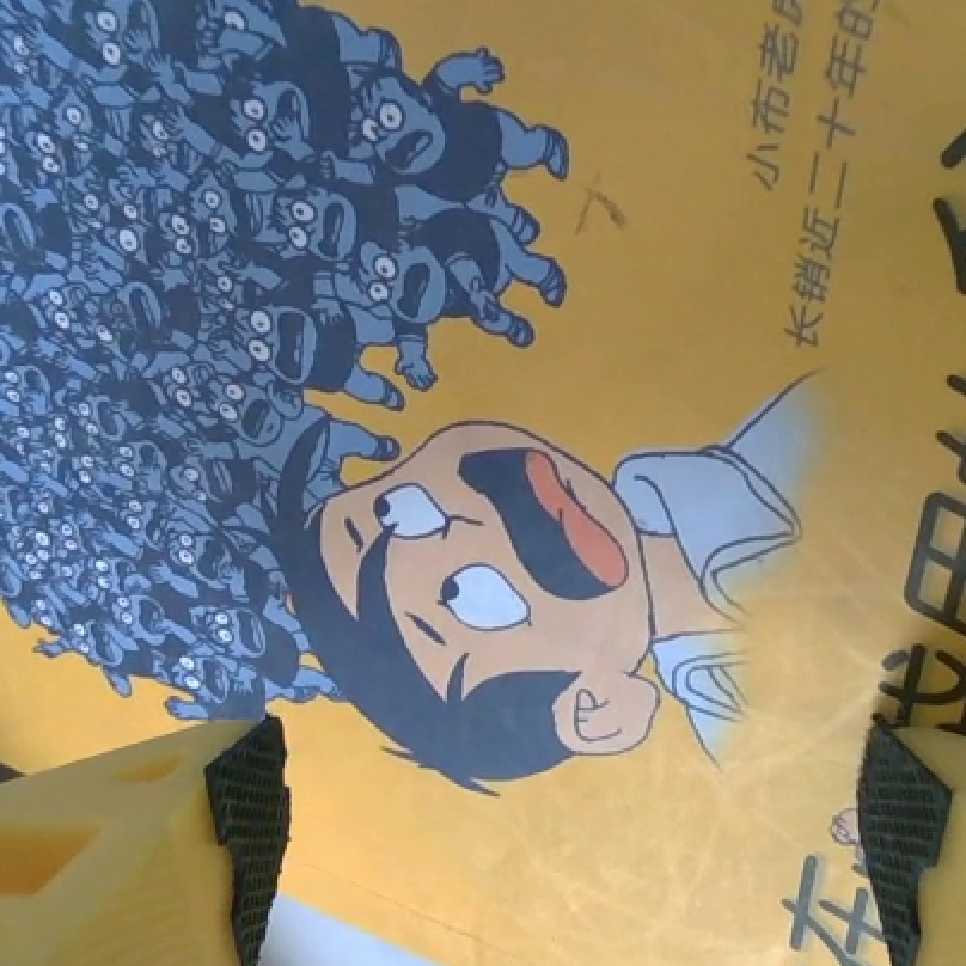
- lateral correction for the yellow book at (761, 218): Right
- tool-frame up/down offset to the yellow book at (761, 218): 54 mm up
